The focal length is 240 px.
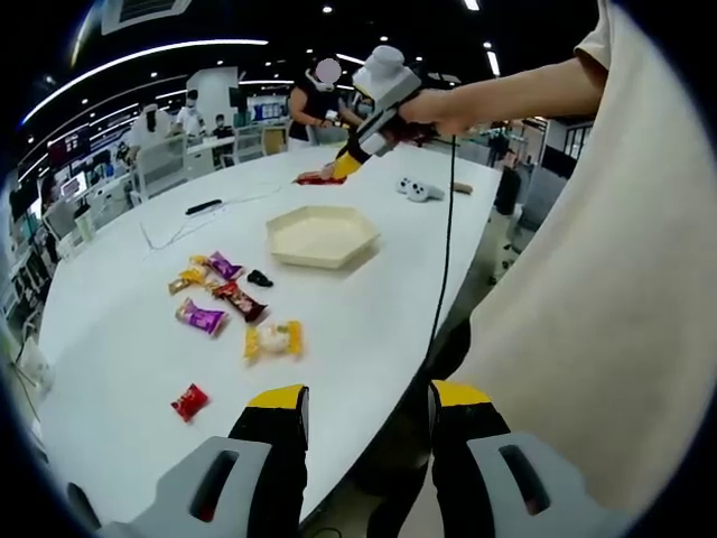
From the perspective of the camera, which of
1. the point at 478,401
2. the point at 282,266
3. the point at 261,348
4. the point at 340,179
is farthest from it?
the point at 282,266

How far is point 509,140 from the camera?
12.998 feet

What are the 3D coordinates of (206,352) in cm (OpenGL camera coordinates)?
(-19.6, -9.7, -23.8)

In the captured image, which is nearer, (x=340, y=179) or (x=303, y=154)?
(x=340, y=179)

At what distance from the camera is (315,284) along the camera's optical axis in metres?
0.355

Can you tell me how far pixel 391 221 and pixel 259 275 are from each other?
324 millimetres

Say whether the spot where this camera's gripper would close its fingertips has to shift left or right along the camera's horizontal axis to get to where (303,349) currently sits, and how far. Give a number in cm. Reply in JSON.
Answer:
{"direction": "left", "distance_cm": 6.9}

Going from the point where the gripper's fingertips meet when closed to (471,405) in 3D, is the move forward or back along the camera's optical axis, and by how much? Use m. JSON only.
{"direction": "back", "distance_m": 0.042}

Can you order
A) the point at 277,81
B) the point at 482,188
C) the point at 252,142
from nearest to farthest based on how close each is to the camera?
the point at 482,188, the point at 252,142, the point at 277,81

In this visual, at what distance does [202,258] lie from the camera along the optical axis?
0.361m

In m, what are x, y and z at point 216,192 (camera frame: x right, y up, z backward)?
(-0.512, 0.286, -0.680)

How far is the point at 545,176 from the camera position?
4.275ft

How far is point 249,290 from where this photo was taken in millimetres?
331

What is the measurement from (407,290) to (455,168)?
3.683 feet

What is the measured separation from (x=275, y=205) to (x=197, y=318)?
15.88 inches

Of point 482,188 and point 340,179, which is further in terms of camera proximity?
point 482,188

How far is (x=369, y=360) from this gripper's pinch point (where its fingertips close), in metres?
0.144

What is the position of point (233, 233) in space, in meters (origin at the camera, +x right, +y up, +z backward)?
(-0.285, 0.089, -0.461)

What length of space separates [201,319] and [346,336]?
0.649 feet

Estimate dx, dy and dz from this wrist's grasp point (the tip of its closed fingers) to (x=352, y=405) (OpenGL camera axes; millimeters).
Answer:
(-9, -81, -90)

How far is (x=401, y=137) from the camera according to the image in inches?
11.49

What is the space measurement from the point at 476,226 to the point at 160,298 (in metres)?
0.718

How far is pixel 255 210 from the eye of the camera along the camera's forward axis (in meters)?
0.560

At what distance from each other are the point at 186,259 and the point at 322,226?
0.970ft

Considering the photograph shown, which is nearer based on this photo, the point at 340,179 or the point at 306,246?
the point at 340,179

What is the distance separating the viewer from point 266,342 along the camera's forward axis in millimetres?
246

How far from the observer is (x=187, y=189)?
2.393 feet
